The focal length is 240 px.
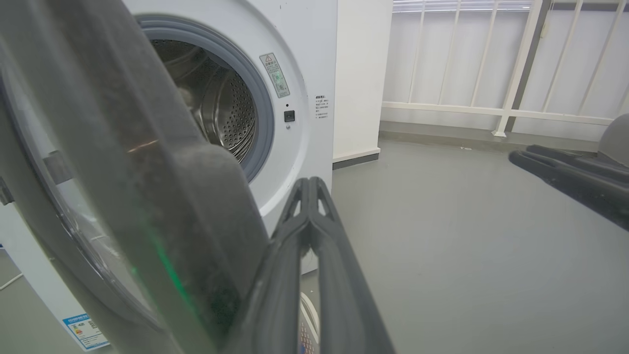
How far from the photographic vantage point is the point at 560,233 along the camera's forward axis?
849 millimetres

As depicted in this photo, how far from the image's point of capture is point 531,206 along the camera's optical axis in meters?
0.995

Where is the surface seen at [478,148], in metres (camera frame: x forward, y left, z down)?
(1.548, -1.081, -0.141)

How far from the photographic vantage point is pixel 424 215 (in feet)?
3.177

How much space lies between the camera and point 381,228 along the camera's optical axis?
90.2cm

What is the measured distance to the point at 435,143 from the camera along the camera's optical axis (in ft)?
5.458

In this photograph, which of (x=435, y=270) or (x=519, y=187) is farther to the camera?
(x=519, y=187)

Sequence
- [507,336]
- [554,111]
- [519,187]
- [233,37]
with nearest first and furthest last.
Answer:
[233,37]
[507,336]
[519,187]
[554,111]

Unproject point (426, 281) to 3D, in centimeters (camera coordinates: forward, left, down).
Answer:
(69.2, -33.0, 32.5)

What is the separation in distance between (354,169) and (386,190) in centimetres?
25.7

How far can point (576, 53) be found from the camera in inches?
50.16

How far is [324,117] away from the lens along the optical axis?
1.649 feet

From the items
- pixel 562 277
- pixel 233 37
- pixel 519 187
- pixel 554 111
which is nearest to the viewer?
pixel 233 37

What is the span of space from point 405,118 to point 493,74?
0.605 meters

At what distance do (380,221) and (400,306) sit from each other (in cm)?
35.7

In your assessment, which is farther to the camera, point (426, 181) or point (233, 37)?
point (426, 181)

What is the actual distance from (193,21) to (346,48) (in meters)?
0.863

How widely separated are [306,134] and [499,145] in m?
1.541

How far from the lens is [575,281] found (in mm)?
667

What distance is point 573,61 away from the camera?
4.242ft

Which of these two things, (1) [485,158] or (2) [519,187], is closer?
(2) [519,187]

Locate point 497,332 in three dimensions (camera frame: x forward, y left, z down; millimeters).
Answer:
(556, -444, 393)

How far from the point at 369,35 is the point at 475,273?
3.423 feet
